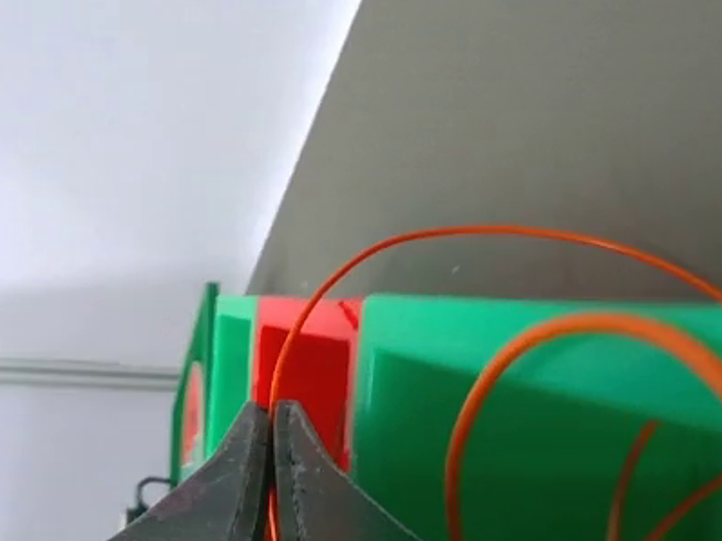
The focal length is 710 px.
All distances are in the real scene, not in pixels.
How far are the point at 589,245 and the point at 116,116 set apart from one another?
1.556 ft

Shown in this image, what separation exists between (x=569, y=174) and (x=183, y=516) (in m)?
0.166

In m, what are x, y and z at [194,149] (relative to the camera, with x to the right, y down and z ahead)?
(-0.147, -0.106, 0.622)

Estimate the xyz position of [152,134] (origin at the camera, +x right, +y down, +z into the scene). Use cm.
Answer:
(-17.8, -11.6, 60.1)

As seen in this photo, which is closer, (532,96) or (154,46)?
(532,96)

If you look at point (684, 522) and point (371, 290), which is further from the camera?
point (371, 290)

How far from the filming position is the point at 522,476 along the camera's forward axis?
0.471ft

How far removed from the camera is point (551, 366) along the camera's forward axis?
9.2cm

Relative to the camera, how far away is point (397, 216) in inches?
13.71

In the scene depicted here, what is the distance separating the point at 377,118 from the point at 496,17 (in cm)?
12.9

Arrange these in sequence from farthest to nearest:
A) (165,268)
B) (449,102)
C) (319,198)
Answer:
(165,268)
(319,198)
(449,102)

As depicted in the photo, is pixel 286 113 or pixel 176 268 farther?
pixel 176 268

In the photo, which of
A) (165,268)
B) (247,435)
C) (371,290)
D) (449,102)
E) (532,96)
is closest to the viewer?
(247,435)

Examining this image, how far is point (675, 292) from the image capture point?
0.170 m

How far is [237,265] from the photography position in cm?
81.1

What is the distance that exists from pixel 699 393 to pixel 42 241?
30.11 inches

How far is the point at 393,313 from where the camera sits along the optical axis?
0.417 feet

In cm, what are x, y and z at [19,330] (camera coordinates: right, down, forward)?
(-47.2, 8.1, 93.4)

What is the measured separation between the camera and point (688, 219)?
0.553ft

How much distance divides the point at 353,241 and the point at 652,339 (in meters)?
0.340

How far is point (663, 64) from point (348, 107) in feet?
0.924

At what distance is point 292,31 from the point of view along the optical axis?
0.514 m

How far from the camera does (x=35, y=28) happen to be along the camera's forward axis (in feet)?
1.614
